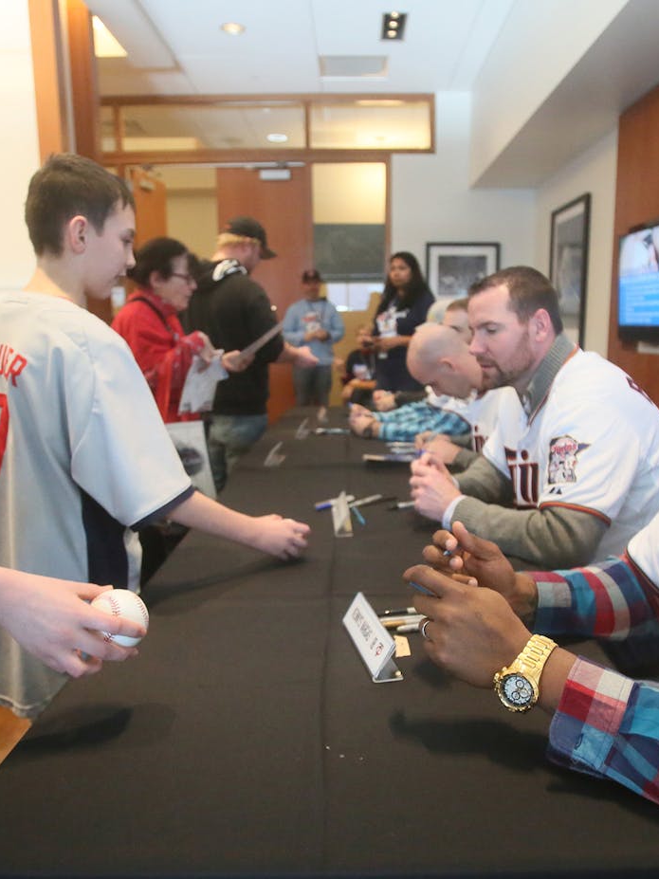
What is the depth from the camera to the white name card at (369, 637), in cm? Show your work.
Edges: (355, 594), (399, 680)
True span parallel to the image plane ≈ 13.8 cm
Span in the image = √((399 − 355)² + (680 − 594)²) = 97 px
Focal length ≈ 650 px
Distance = focal length × true span / span in the image = 650 × 13.8 / 97 = 92.5 cm
